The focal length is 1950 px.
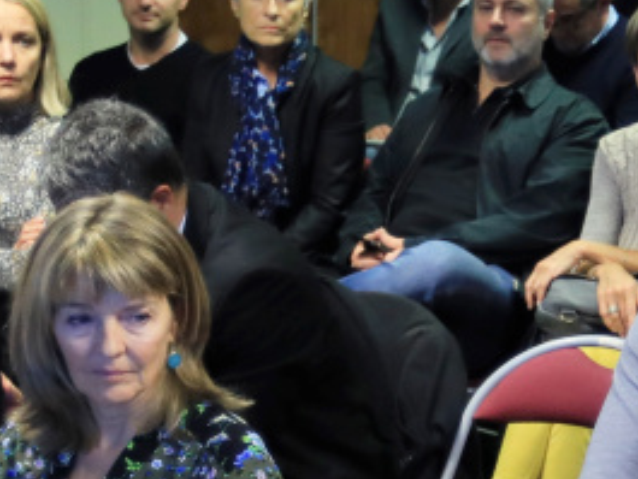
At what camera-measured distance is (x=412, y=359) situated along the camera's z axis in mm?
3313

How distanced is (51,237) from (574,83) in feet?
11.2

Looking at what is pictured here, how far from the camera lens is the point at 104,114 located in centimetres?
314

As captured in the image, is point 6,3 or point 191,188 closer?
point 191,188

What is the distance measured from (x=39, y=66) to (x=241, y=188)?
744 mm

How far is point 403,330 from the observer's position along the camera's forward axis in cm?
336

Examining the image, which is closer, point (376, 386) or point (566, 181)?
point (376, 386)

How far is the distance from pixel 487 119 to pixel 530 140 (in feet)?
0.62

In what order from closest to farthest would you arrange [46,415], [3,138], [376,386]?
[46,415], [376,386], [3,138]

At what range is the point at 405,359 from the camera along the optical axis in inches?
130

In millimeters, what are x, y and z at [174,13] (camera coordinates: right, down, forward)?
(-386, -607, 5288)

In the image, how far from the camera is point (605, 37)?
573cm

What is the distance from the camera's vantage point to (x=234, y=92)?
5.06 m

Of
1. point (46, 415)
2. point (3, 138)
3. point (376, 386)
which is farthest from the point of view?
point (3, 138)

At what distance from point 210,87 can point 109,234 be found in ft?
8.66

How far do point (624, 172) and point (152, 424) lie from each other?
2193mm

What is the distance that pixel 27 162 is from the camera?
423cm

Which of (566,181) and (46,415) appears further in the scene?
(566,181)

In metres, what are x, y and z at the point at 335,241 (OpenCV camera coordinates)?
(0.04, 0.01, 4.94)

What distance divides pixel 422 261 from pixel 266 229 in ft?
4.05

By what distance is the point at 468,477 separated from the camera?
351 centimetres

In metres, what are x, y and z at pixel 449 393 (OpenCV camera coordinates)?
(0.22, 0.26, 3.34)

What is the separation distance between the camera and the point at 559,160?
4.64 metres
